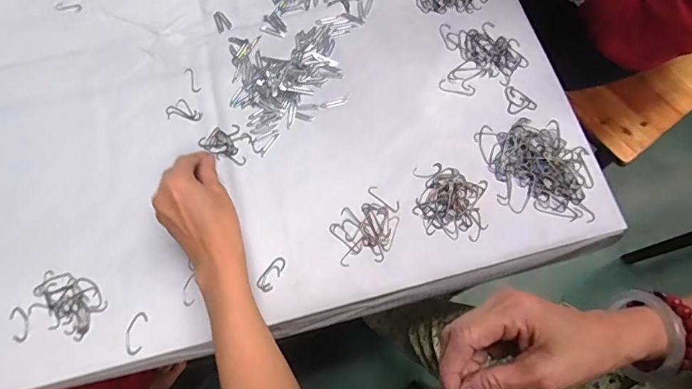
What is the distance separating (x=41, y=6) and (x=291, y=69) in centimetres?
36.1

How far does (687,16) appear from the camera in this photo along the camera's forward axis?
0.435 m

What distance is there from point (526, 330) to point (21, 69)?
0.651 meters

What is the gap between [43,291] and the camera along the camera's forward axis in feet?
1.510

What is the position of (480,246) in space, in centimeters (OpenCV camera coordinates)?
(14.7, 5.7, 47.4)

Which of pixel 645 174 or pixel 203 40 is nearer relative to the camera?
pixel 203 40

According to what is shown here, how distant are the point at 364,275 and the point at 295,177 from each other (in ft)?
0.460

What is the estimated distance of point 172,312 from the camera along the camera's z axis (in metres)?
0.453

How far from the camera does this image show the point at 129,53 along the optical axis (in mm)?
561

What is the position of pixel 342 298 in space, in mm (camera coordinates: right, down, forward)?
(-3, 110, 456)

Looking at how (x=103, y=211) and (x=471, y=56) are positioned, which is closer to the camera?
(x=103, y=211)

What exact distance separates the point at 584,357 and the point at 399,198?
25.7cm

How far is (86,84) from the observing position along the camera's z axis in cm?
55.1

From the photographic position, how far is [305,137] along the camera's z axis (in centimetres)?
52.3

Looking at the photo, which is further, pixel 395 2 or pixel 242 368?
pixel 395 2

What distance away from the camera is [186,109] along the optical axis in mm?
532

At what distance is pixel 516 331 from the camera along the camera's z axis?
26.8cm

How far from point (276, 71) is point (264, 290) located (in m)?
0.271

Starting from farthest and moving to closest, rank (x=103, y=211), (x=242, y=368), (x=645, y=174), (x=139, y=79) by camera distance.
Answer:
1. (x=645, y=174)
2. (x=139, y=79)
3. (x=103, y=211)
4. (x=242, y=368)

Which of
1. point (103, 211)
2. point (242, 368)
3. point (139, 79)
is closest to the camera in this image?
point (242, 368)

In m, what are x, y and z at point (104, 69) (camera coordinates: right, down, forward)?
(-0.311, -0.161, 0.557)

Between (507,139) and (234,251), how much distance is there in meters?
0.337

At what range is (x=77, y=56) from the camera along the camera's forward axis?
0.561m
